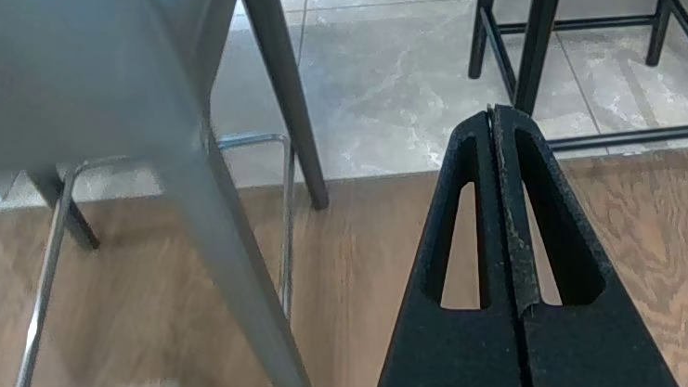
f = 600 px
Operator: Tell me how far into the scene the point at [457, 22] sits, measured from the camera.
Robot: 1441 millimeters
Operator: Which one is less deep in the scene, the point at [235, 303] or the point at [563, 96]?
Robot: the point at [235, 303]
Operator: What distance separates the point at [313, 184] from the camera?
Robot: 1038 millimeters
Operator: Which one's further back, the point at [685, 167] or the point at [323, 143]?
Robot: the point at [323, 143]
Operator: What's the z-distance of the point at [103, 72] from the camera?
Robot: 366 millimeters
